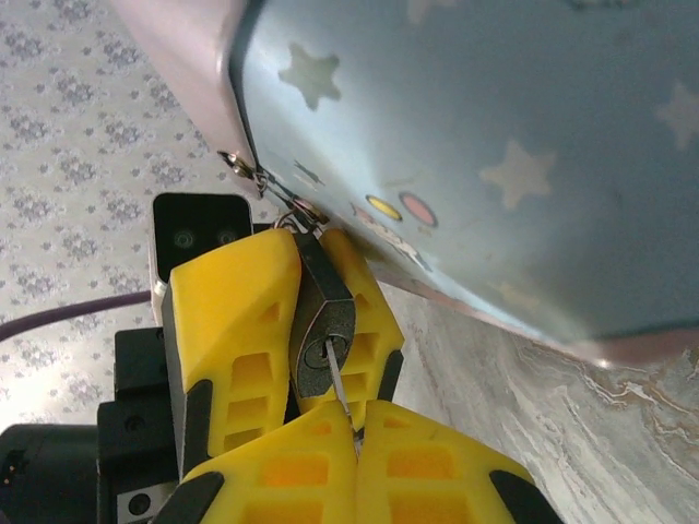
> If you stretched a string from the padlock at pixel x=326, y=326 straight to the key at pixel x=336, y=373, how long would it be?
1.4cm
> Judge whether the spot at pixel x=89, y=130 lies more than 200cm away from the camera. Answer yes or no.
no
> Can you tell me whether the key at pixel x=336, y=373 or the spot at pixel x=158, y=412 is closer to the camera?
the key at pixel x=336, y=373
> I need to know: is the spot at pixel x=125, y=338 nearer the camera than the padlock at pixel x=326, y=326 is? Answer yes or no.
no
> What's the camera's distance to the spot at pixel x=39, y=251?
64.4cm
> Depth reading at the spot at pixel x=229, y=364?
9.6cm
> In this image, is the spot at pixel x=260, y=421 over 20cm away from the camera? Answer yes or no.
no
